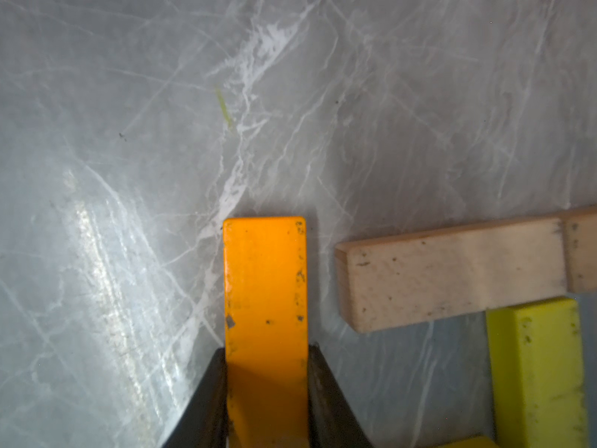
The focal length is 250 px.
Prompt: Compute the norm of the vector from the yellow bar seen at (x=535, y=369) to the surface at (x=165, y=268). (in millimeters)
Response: 152 millimeters

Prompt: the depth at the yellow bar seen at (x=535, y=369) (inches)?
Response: 4.5 inches

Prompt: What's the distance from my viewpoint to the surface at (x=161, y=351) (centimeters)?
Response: 9.3 centimeters

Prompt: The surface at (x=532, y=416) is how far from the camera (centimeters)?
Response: 11.4 centimeters

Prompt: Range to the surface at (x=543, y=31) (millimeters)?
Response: 128 millimeters

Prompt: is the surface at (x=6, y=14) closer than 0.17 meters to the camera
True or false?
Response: true

